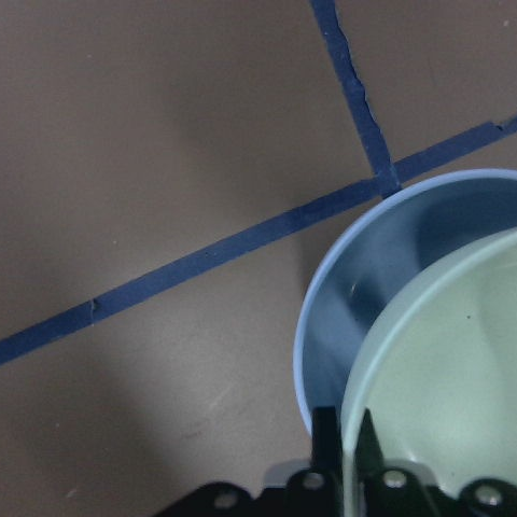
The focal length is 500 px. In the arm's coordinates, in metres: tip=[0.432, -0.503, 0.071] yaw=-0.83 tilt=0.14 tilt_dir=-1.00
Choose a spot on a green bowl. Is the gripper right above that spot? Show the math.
Green bowl: pixel (500, 368)
Going straight down, the gripper lands at: (305, 358)
Error right in the image ~ 0.063 m
Error up in the image ~ 0.013 m
Image right, in the arm's axes = (cos(yaw), sin(yaw)) = (cos(-0.83), sin(-0.83)) = (0.675, -0.738)
Image up, in the arm's axes = (-sin(yaw), cos(yaw)) = (0.738, 0.675)
Move = error right * image right + error up * image up = 0.063 * (0.675, -0.738) + 0.013 * (0.738, 0.675) = (0.052, -0.038) m
Goal = tip + move = (0.432, -0.503) + (0.052, -0.038) = (0.484, -0.541) m
Distance to move = sqrt(0.052**2 + (-0.038)**2) = 0.064 m
Lined up (within 0.02 m)? 0.064 >= 0.02, so no
